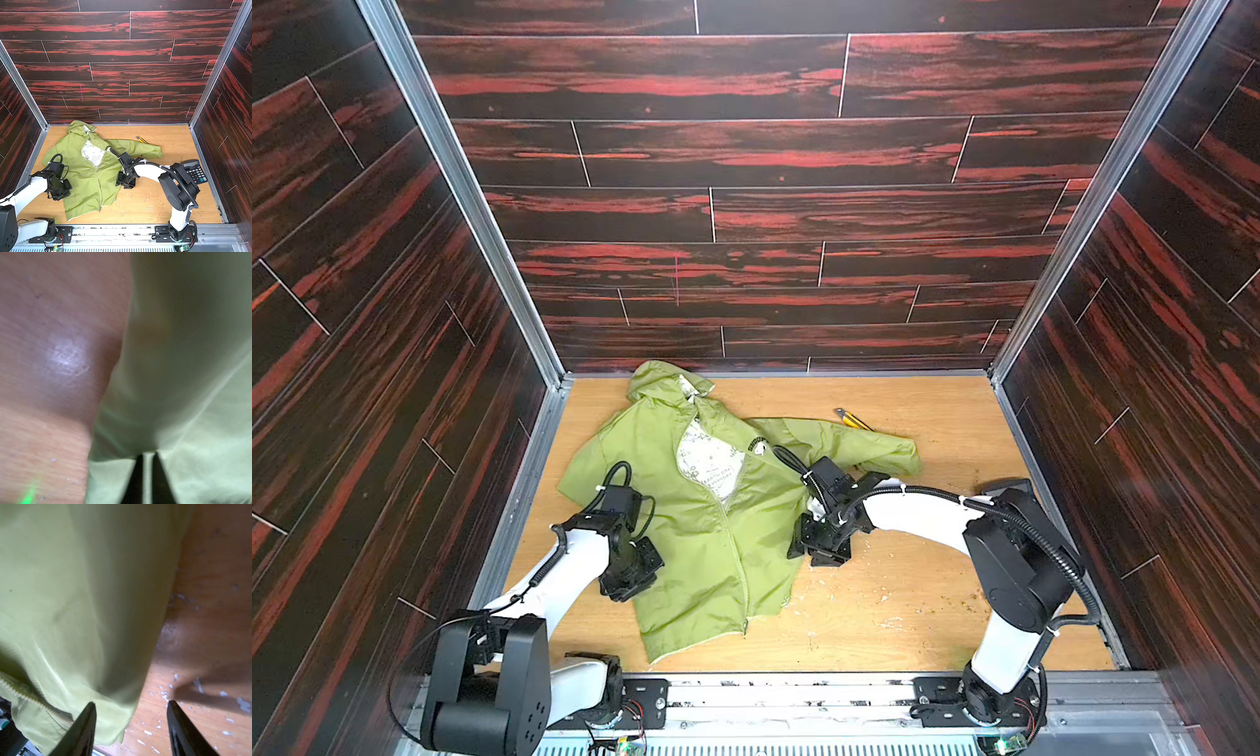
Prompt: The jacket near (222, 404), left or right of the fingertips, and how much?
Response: 0.050 metres to the right or so.

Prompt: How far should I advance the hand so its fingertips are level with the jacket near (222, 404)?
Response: The jacket near (222, 404) is 0.014 metres ahead.

